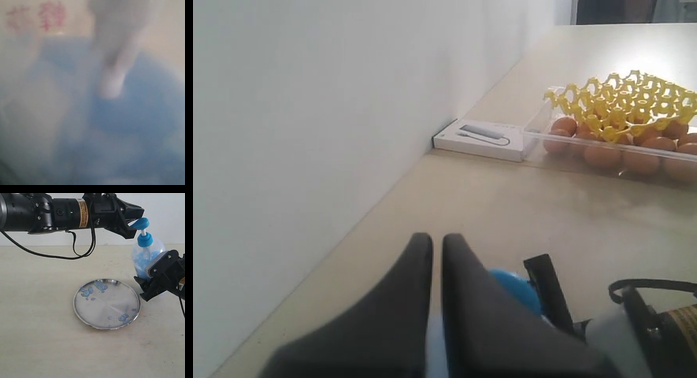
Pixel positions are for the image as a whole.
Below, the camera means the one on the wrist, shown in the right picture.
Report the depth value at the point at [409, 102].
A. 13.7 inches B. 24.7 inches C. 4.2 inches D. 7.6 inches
B
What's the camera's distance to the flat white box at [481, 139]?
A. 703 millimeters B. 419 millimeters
A
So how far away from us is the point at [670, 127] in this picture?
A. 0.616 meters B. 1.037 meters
A
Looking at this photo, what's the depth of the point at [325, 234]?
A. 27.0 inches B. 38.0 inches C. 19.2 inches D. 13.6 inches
C
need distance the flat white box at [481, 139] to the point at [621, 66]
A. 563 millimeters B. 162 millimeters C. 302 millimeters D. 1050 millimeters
A
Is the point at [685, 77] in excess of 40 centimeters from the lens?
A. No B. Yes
B
